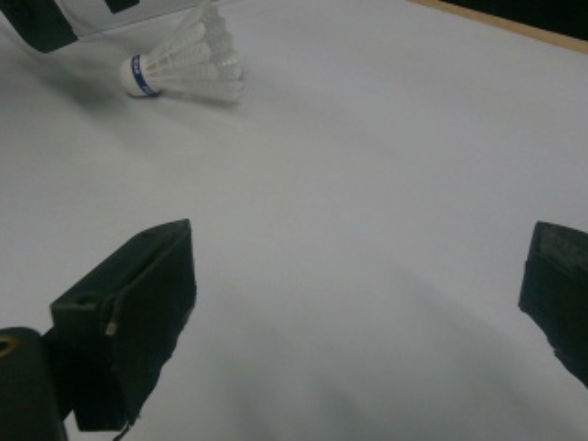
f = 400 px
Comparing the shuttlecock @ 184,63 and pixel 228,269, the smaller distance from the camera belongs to pixel 228,269.
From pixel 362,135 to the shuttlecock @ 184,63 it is 12.2 centimetres.
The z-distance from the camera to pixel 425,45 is 35.5 centimetres.
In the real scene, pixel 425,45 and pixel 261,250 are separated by 27.5 centimetres, point to point.
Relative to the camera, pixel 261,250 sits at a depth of 18.9 centimetres.
